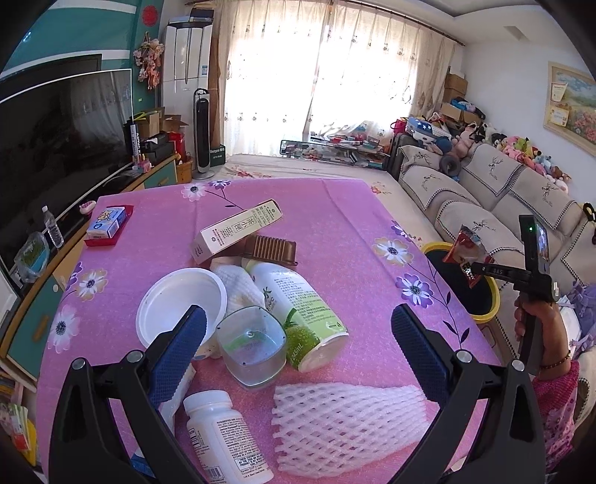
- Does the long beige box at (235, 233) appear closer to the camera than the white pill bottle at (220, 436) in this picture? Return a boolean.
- false
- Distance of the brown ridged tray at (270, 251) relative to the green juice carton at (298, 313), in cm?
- 9.0 cm
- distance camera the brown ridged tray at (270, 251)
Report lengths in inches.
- 9.9 in
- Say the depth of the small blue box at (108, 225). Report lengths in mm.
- 286 mm
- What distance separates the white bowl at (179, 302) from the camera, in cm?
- 20.5 cm
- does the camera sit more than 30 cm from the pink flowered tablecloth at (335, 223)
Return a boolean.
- true
